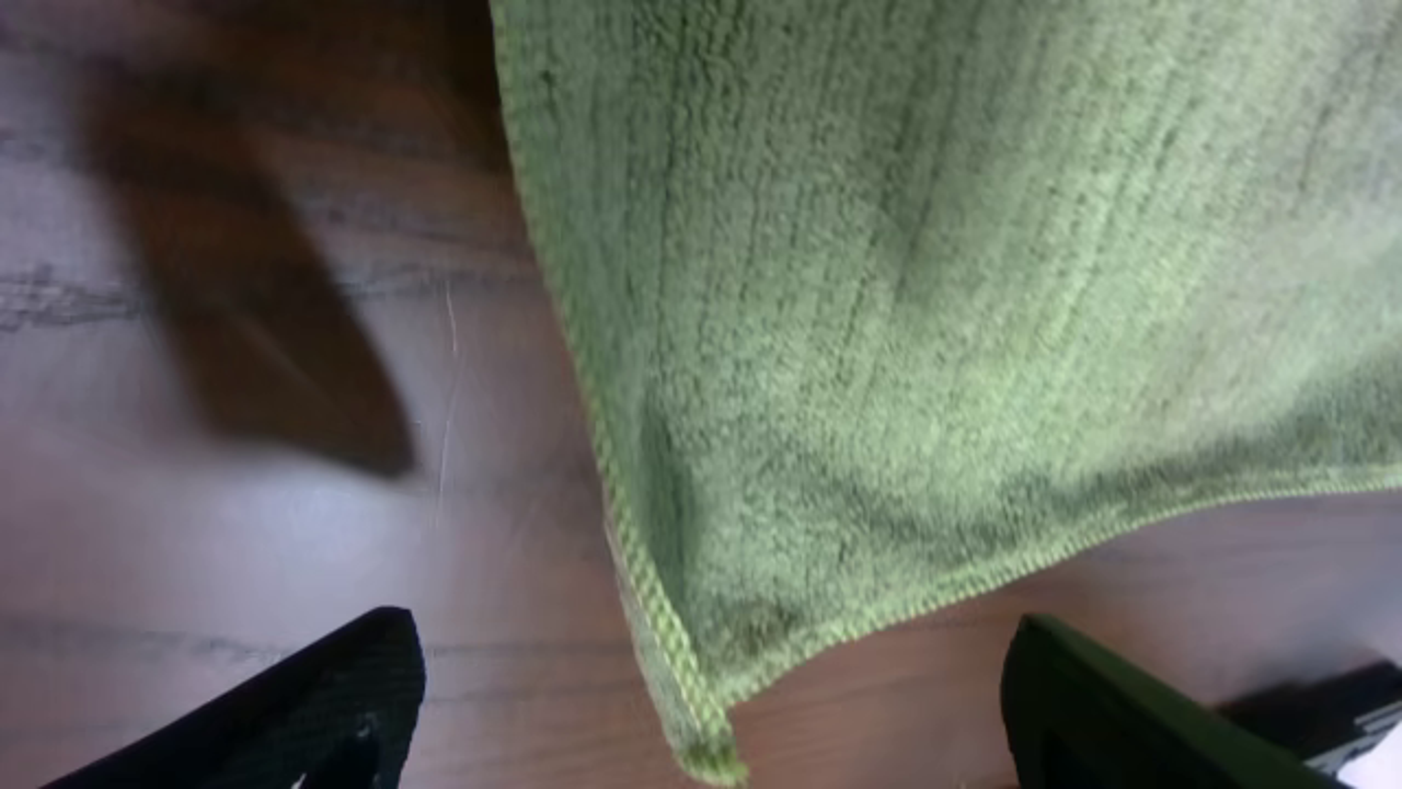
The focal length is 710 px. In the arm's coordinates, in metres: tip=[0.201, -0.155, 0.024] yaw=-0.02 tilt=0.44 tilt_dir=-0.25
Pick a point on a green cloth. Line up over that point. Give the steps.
Green cloth: at (971, 244)
Going straight down, the gripper lands at: (699, 646)
Offset right in the picture ≈ 0.068 m
Offset up in the picture ≈ 0.035 m
Picture right, in the arm's axes = (cos(yaw), sin(yaw)) = (cos(-0.02), sin(-0.02)) = (1.000, -0.020)
Picture up, in the arm's axes = (-sin(yaw), cos(yaw)) = (0.020, 1.000)
Move = offset right × picture right + offset up × picture up = 0.068 × (1.000, -0.020) + 0.035 × (0.020, 1.000) = (0.069, 0.034) m
Target = tip + move = (0.201, -0.155) + (0.069, 0.034) = (0.270, -0.121) m
Distance to move = √(0.069² + 0.034²) = 0.077 m
Lined up before the move (within 0.02 m)? 0.077 ≥ 0.02, so no
